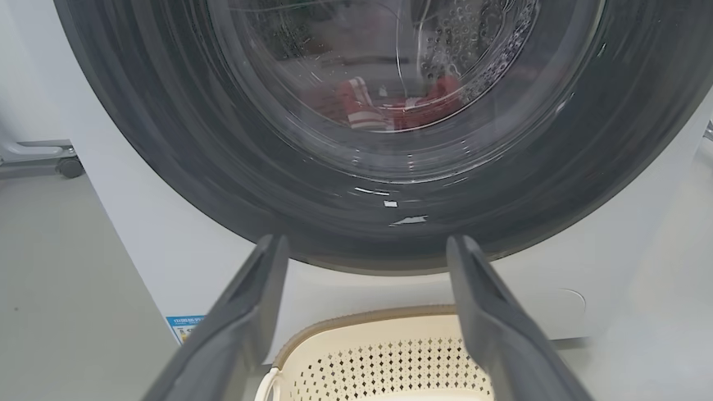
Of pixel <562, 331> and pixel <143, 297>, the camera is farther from pixel <143, 297>.
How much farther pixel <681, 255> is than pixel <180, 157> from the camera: 36cm.
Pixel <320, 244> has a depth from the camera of 36cm.
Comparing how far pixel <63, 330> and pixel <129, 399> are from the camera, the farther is pixel <63, 330>.
